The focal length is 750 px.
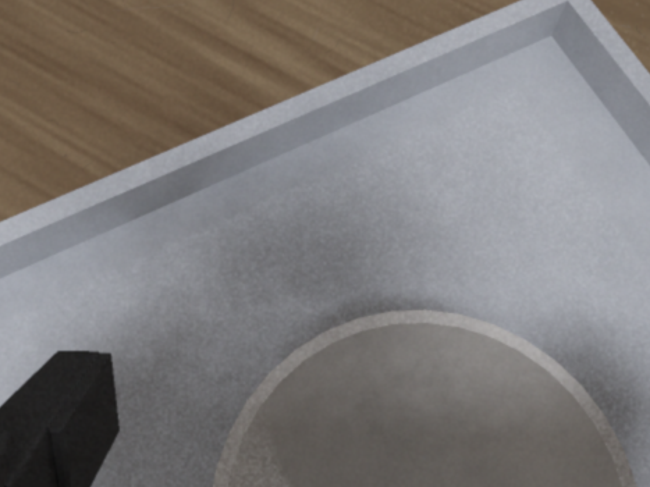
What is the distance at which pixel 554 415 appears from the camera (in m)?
0.17

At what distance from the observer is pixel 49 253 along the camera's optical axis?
0.648 feet

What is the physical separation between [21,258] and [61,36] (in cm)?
7.7

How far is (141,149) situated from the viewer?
215 millimetres

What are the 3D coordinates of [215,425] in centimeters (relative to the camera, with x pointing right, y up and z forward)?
(-2.7, -4.5, 18.3)

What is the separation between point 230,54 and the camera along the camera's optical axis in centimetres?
22.9

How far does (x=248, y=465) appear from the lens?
0.523 feet

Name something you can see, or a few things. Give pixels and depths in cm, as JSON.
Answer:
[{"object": "bowl", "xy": [423, 470], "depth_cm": 17.6}, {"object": "tray", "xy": [348, 221], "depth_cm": 20.5}]

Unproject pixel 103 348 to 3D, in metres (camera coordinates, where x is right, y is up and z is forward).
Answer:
(-0.056, -0.027, 0.190)

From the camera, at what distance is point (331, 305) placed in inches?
7.69

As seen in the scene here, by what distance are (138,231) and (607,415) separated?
13.1cm

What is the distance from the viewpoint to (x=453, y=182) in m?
0.21

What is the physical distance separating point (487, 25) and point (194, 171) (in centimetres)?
9.2

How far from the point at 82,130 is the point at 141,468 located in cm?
9.9

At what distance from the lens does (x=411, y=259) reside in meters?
0.20
